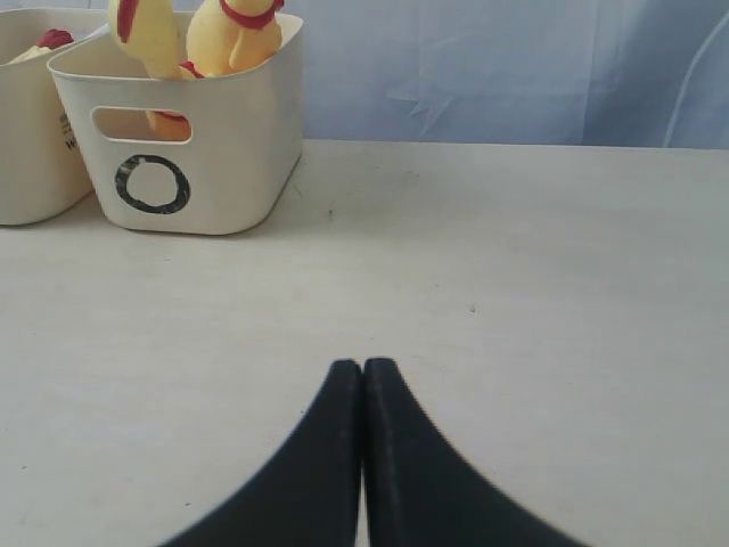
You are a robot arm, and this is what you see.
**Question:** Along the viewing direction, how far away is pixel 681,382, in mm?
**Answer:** 358

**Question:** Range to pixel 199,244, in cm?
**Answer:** 48.9

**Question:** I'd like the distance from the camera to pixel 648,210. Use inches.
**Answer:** 21.5

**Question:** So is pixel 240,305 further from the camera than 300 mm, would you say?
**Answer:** yes

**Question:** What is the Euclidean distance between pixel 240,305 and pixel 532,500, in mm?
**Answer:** 237

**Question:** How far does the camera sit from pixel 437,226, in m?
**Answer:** 0.519

